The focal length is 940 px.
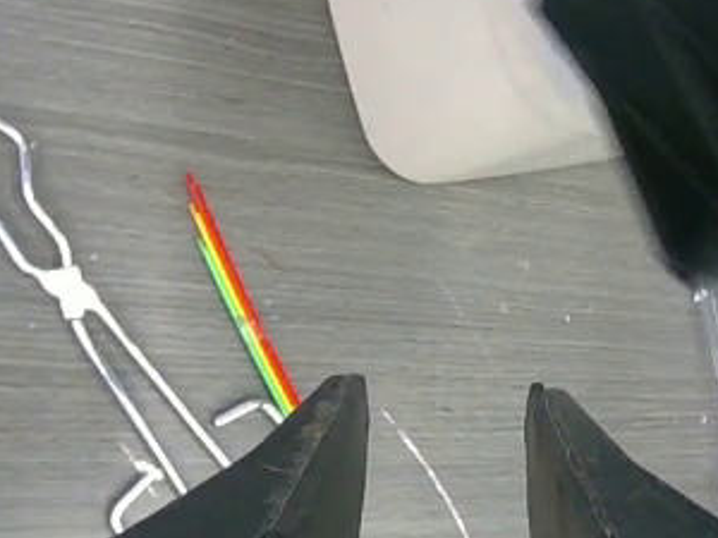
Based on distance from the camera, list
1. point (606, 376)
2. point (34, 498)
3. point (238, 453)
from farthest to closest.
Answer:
1. point (606, 376)
2. point (238, 453)
3. point (34, 498)

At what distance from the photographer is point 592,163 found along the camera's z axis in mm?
444

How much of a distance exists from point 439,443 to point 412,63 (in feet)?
0.536

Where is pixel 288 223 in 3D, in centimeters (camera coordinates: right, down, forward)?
(-2.8, -1.8, 38.7)

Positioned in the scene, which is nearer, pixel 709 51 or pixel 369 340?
pixel 709 51

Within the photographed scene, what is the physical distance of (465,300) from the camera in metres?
0.412

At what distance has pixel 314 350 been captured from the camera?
385mm

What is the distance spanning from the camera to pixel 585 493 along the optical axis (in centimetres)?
9.4

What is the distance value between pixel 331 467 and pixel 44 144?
0.278 m

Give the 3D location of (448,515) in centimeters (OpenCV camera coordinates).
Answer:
(3.9, 10.6, 39.8)

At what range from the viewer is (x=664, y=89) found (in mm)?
169

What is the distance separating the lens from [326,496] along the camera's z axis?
0.104m

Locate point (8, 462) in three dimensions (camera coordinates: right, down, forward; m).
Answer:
(-0.122, 0.068, 0.340)

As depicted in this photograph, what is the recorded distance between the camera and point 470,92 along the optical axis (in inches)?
12.17

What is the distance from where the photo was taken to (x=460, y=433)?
1.328ft

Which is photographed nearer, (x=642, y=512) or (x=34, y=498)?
(x=642, y=512)

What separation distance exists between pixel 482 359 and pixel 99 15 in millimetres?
209

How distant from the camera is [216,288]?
1.223ft

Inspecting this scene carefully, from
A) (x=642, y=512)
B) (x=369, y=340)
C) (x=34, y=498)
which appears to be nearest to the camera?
(x=642, y=512)

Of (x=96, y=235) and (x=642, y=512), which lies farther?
(x=96, y=235)

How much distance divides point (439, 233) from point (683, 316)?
140 millimetres

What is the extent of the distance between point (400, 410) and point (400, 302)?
0.046 meters

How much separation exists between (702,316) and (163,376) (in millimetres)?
266
